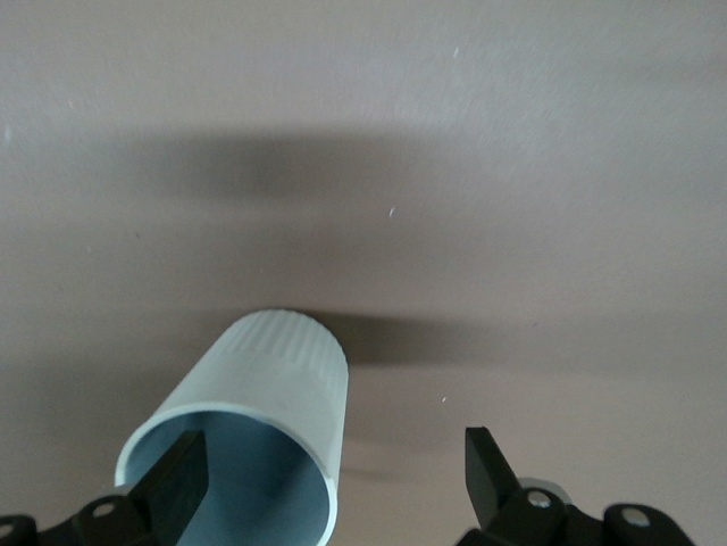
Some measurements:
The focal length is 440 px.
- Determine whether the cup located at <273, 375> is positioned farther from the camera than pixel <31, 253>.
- no
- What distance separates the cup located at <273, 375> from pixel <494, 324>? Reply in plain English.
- A straight line from the cup located at <273, 375> to pixel <494, 324> would be 5 in long.
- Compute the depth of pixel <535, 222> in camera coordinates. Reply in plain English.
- In this image, the depth of pixel <535, 222> is roughly 9 in.
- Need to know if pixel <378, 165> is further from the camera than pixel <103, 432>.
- no
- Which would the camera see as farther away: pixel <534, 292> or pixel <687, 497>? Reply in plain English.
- For pixel <534, 292> versus pixel <687, 497>, the deeper object is pixel <687, 497>.
